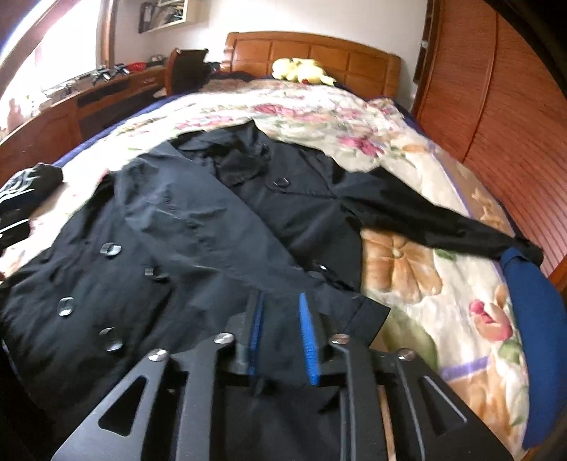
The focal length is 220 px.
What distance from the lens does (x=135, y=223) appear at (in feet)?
0.797

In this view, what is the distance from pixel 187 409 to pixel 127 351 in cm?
15.1

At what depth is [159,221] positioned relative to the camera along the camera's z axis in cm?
24.8

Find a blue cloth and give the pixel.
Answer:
(532, 294)

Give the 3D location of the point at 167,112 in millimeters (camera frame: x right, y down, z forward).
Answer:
(-462, -522, 706)

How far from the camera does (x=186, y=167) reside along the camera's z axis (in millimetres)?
332

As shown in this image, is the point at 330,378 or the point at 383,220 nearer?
the point at 330,378

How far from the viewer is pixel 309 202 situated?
30.7 centimetres

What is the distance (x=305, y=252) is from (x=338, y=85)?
1.474 m

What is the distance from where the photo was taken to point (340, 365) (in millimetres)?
66

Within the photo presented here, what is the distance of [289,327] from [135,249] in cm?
19.1

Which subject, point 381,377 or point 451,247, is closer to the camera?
point 381,377

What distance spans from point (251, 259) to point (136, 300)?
0.122 m

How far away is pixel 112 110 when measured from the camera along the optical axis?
0.957m

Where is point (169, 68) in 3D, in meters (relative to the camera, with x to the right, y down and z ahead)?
(-0.627, -0.965, 0.844)

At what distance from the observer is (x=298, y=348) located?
15.7 cm

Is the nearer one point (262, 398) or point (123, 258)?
point (262, 398)

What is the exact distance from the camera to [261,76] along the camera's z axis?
53.67 inches
